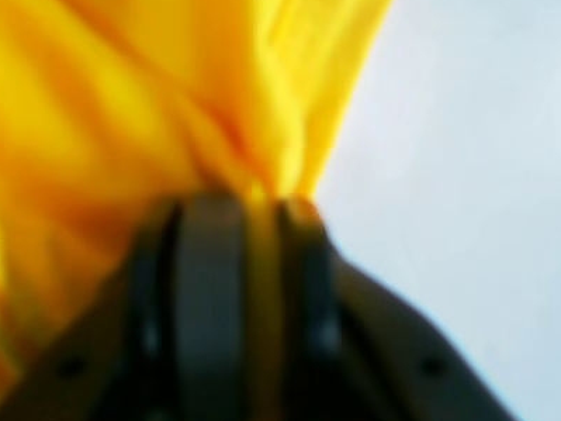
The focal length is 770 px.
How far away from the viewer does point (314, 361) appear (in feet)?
0.28

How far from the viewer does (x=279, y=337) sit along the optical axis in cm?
9.3

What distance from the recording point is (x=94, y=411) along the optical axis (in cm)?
7.5

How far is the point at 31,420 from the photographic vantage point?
0.240 feet

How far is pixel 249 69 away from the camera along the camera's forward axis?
11.4 cm

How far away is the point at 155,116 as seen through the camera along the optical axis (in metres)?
0.12

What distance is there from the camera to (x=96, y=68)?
11.5 centimetres

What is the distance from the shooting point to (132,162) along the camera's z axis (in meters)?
0.12
